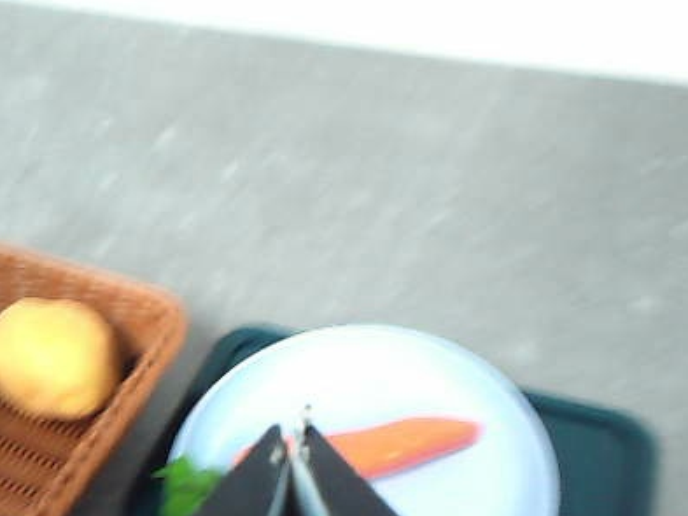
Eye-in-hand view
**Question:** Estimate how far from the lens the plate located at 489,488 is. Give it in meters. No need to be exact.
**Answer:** Approximately 0.42 meters.

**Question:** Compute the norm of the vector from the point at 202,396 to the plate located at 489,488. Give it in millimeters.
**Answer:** Approximately 176 millimeters.

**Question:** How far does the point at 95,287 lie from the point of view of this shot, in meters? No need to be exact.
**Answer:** Approximately 0.46 meters.

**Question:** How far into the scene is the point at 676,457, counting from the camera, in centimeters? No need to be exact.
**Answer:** Approximately 44 centimeters.

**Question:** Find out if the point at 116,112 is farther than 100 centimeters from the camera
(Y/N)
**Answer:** N.

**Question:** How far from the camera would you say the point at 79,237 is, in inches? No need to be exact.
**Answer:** Approximately 23 inches.

